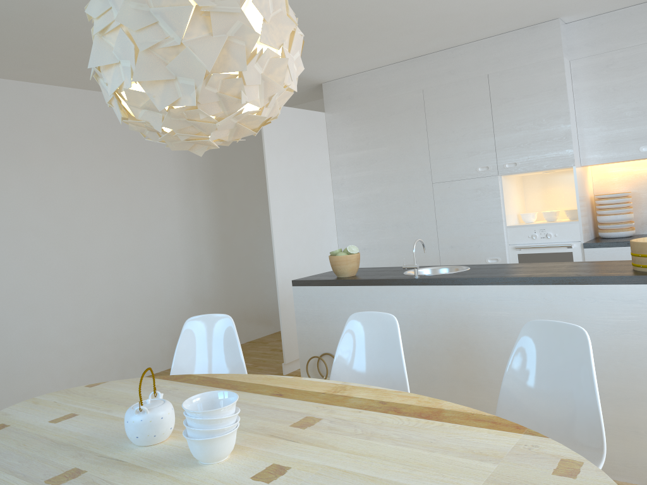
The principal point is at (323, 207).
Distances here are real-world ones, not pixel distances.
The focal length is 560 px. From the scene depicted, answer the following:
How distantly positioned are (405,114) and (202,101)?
3.86m

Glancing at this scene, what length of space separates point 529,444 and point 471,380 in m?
1.63

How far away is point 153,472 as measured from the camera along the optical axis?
1.47 meters

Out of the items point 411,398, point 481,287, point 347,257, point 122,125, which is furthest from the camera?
point 122,125

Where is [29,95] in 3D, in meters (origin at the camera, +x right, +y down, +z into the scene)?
(-2.45, -0.93, 4.66)

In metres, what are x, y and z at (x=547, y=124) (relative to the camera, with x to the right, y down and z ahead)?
(1.77, -0.65, 4.42)

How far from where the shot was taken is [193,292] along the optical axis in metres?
5.85

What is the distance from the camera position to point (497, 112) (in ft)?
15.2

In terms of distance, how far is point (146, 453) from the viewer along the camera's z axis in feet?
5.24

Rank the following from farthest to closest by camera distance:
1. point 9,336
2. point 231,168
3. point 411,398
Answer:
point 231,168, point 9,336, point 411,398

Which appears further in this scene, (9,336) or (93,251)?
(93,251)

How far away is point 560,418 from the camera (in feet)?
6.28

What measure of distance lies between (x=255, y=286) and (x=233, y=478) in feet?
17.2

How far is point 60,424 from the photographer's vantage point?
1919mm

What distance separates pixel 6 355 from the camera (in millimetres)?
4332

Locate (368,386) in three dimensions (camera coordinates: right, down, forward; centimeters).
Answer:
(16, 64, 201)

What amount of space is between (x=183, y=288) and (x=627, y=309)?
4.29 m

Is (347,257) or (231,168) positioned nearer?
(347,257)

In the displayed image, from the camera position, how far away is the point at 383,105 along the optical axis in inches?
208

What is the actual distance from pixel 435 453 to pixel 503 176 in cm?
362

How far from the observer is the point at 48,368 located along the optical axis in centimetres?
458

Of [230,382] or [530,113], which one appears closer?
[230,382]

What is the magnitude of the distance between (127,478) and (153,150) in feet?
14.8
